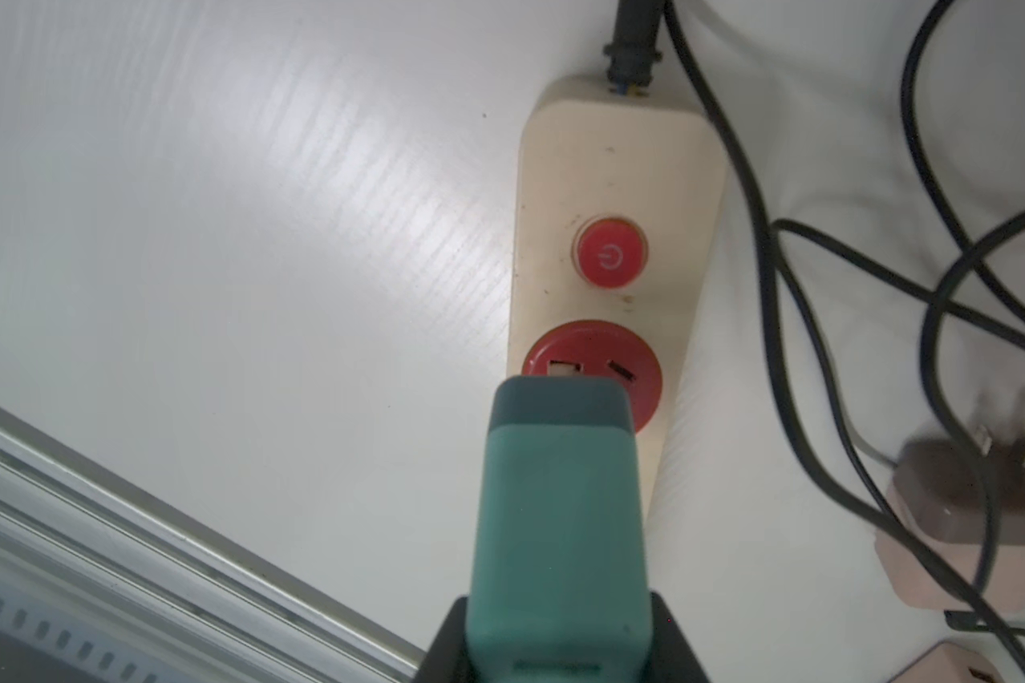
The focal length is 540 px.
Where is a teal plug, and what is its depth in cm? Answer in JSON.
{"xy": [555, 515], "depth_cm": 7.8}
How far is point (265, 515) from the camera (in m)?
0.22
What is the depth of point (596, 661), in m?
0.07
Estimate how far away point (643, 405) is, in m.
0.13
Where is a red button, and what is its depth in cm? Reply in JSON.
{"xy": [612, 252], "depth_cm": 12.3}
